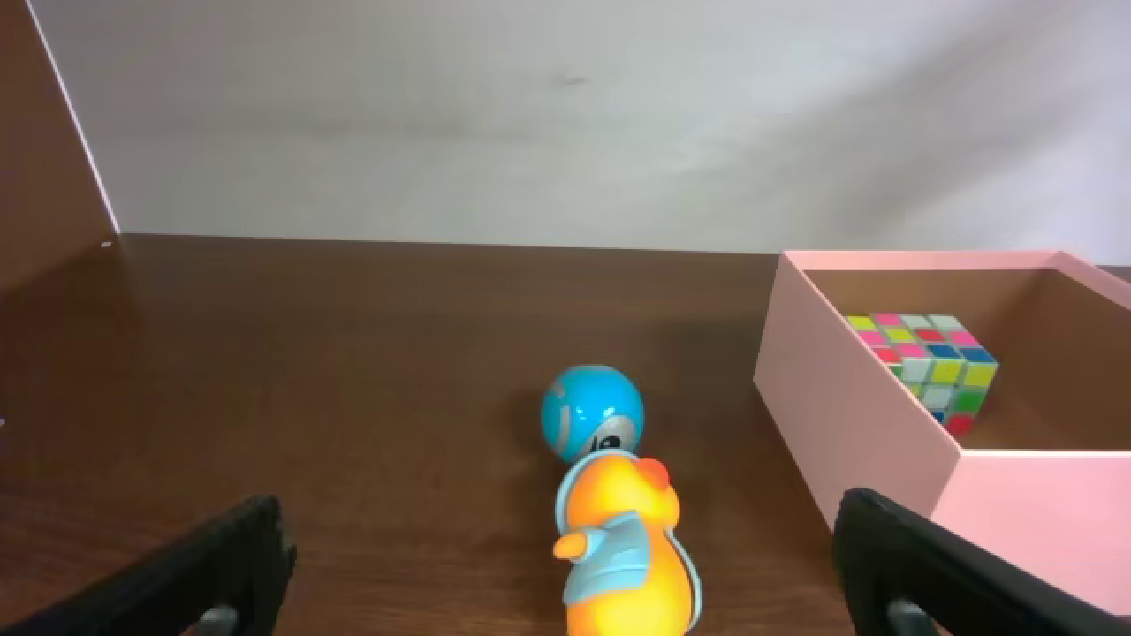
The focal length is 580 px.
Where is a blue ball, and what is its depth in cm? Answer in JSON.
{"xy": [591, 403], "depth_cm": 31.4}
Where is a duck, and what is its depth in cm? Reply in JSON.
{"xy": [633, 589], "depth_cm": 22.1}
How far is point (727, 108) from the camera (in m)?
0.55
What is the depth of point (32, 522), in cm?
30.6
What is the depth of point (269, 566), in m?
0.09
